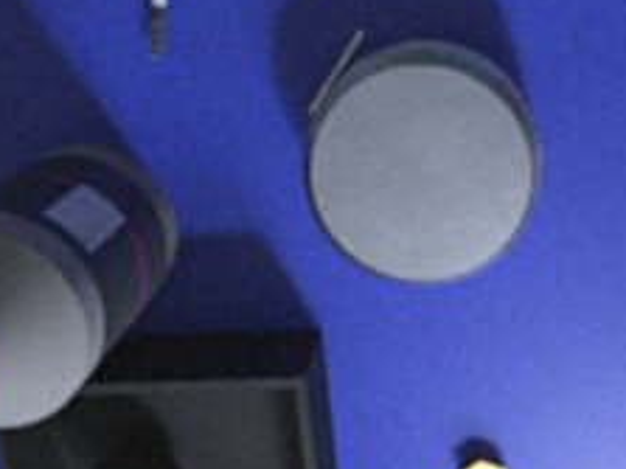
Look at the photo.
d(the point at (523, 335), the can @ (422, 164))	0.10 m
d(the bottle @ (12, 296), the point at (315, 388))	0.13 m
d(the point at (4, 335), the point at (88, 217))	0.06 m
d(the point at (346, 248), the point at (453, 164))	0.05 m
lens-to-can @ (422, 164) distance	0.35 m
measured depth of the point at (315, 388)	0.39 m
